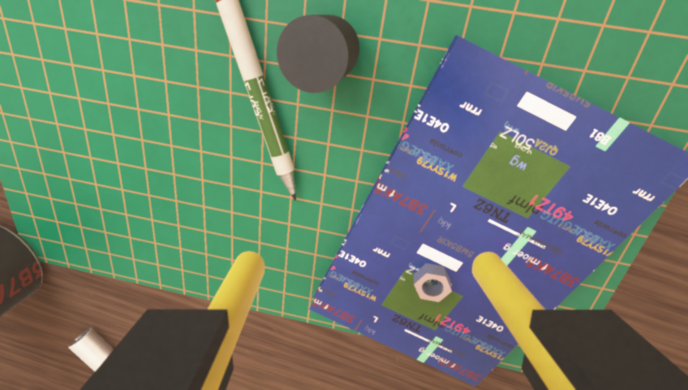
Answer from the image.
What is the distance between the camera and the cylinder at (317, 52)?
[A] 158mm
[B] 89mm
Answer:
[A]
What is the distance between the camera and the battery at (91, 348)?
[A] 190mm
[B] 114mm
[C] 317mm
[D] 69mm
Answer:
[C]
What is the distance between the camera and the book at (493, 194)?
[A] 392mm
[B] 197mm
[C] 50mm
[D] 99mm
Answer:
[B]
